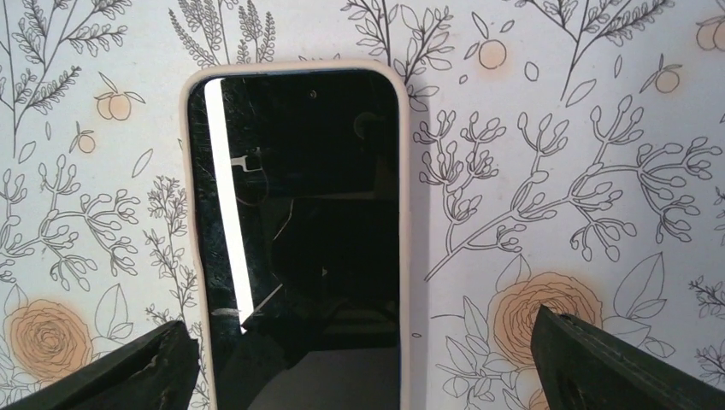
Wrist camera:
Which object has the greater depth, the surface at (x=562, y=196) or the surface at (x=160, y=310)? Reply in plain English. Of the surface at (x=562, y=196) and the surface at (x=160, y=310), the more distant from the viewpoint is the surface at (x=160, y=310).
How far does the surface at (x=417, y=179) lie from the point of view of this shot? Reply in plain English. The surface at (x=417, y=179) has a depth from the camera of 12.9 centimeters.
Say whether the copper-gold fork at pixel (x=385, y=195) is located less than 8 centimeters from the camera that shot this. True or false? There isn't a copper-gold fork in this view.
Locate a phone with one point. (x=294, y=231)
